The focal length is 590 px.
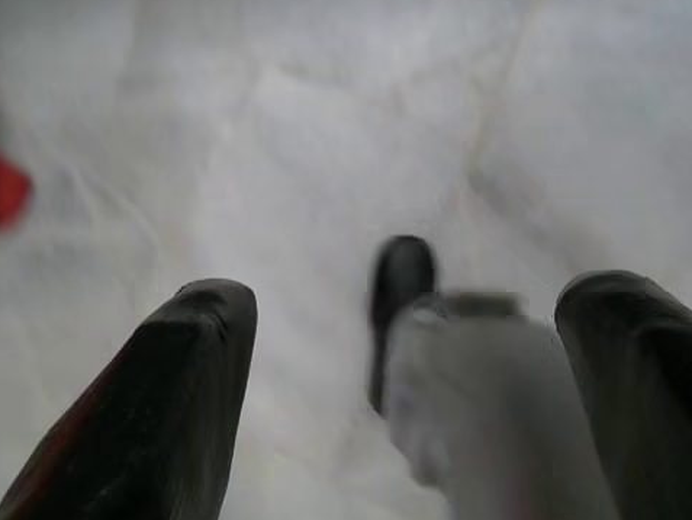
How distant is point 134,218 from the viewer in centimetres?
63.1

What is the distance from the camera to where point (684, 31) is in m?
0.605

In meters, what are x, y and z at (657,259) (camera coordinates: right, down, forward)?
(0.339, -0.001, 0.621)

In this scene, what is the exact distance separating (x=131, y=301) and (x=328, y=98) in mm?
302

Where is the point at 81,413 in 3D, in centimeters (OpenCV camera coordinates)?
(-2.7, 1.6, 6.1)

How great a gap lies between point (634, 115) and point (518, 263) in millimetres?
201

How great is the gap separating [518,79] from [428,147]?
11.9 cm

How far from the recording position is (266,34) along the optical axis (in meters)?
0.617

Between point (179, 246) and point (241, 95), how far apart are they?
0.568ft

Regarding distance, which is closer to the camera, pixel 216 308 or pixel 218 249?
pixel 216 308

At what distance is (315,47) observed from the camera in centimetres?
61.6

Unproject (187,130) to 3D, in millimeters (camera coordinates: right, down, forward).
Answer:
(-167, -137, 625)

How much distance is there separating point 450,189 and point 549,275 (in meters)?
0.141

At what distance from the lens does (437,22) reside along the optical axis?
0.612 m

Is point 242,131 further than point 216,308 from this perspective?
Yes

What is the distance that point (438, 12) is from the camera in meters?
0.611

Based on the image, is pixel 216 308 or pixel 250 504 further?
pixel 250 504

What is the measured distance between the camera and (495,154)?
61.7 cm

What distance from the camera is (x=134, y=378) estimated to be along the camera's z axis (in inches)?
2.59

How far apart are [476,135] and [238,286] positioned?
55.9cm

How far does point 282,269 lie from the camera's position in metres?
0.630
